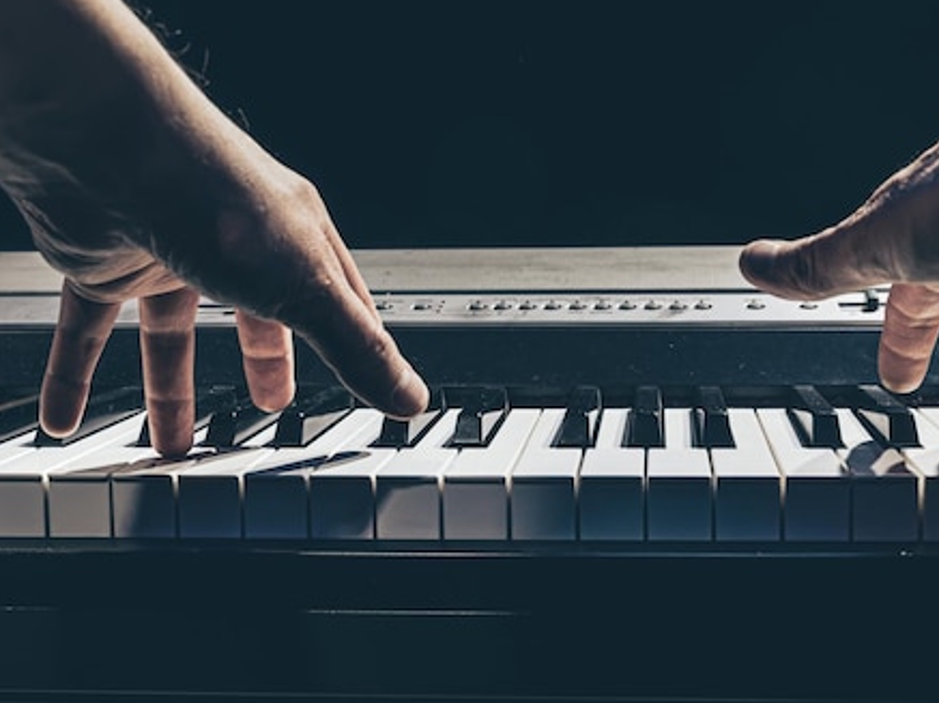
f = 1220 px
Length of the straight line joining the black piano key at column 97, row 415 and the piano key at column 37, row 486?
1) 1.9cm 2) 7.1cm 3) 13.6cm 4) 3.7cm
2) 7.1cm
Can the hand, opened 3cm, get around the black piano key at column 97, row 415?
1) No 2) Yes
2) Yes
Out of the black piano key at column 97, row 415 and the piano key at column 37, row 486, which is closer in?
1) the piano key 2) the black piano key
1) the piano key
